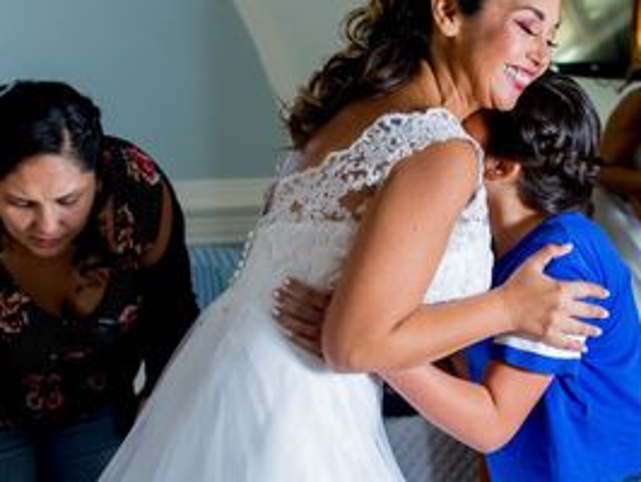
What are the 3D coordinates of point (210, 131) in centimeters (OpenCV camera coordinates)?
(-34, -35, 516)

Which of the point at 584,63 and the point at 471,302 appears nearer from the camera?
the point at 471,302

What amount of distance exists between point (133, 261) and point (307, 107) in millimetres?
543

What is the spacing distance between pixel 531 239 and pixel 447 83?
0.31m

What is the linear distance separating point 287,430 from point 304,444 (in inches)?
1.0

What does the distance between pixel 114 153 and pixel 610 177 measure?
4.43 ft

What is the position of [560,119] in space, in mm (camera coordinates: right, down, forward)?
(309, -158, 2057)

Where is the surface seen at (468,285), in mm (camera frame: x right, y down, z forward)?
(169, 51, 1824)

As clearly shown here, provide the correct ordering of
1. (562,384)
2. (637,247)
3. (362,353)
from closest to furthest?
(362,353), (562,384), (637,247)

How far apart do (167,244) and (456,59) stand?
0.71 metres

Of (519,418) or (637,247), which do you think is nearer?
(519,418)

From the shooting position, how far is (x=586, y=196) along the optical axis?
2145 mm

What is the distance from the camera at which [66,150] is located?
7.26 ft

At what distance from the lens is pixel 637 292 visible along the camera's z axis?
3.41 m

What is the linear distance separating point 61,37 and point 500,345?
352 centimetres

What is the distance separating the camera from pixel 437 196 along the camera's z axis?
5.52ft

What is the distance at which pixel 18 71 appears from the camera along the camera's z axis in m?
5.23

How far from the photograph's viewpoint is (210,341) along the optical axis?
188 centimetres

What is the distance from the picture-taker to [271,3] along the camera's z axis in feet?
16.2

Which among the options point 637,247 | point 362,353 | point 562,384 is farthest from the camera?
point 637,247

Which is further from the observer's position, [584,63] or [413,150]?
[584,63]

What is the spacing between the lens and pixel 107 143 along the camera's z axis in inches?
95.0

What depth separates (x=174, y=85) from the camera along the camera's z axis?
17.0ft
